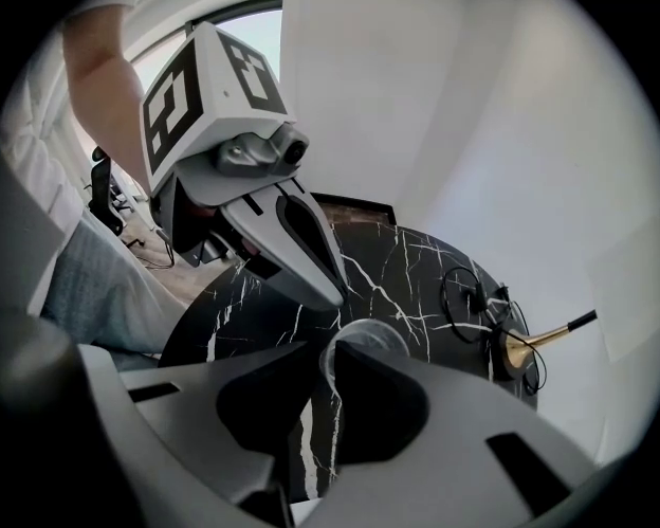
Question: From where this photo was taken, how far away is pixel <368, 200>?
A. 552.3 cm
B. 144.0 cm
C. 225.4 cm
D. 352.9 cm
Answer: B.

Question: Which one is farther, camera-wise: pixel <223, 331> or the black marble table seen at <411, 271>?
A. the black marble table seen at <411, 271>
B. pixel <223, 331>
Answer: A.

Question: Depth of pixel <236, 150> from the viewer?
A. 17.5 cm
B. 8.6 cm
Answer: B.

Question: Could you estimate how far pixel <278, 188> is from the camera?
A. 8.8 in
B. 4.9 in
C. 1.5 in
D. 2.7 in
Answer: B.

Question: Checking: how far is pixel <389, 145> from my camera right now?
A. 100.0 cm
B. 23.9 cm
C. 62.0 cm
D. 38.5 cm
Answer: A.

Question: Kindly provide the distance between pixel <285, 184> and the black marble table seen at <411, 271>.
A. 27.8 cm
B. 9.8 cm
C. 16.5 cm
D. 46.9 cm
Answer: A.

